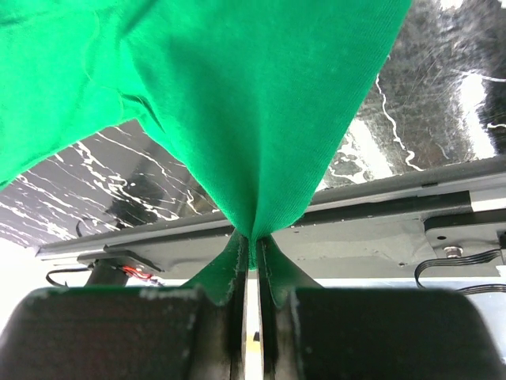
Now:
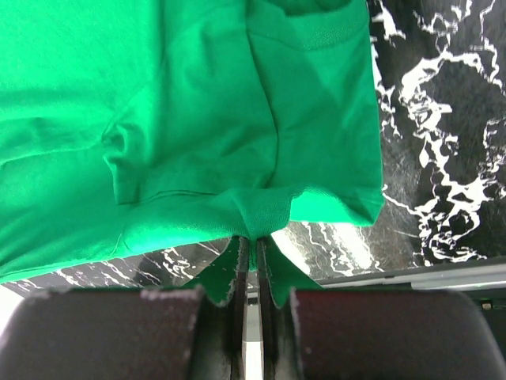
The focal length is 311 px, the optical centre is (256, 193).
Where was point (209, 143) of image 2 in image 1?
out of view
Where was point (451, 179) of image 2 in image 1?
out of view
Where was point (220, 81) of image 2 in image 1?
out of view
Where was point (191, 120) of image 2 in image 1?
out of view
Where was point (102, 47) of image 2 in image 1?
out of view
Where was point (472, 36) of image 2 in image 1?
out of view
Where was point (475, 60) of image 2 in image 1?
out of view
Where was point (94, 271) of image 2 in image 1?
[31, 199]
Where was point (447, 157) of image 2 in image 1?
out of view
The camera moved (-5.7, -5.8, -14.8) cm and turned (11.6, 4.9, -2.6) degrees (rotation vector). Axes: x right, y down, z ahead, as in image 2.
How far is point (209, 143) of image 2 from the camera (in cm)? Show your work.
Same point in image 1: out of view, so can't triangulate
Estimated depth ≈ 25.3 cm
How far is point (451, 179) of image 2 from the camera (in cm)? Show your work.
Same point in image 1: out of view, so can't triangulate
Estimated depth ≈ 24.5 cm
